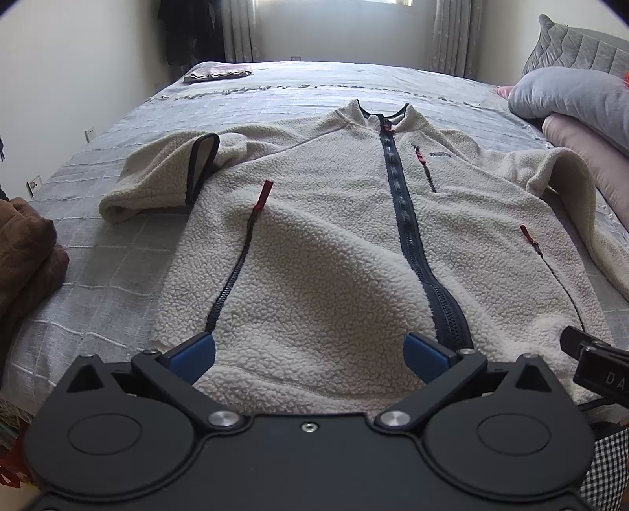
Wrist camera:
> Pick the nearer of the spot at <234, 59> and the spot at <271, 484>.
The spot at <271, 484>
> Pick the nearer of the spot at <166, 54> and the spot at <376, 324>.
The spot at <376, 324>
> Pick the nearer of the spot at <539, 141> and the spot at <376, 385>.
The spot at <376, 385>
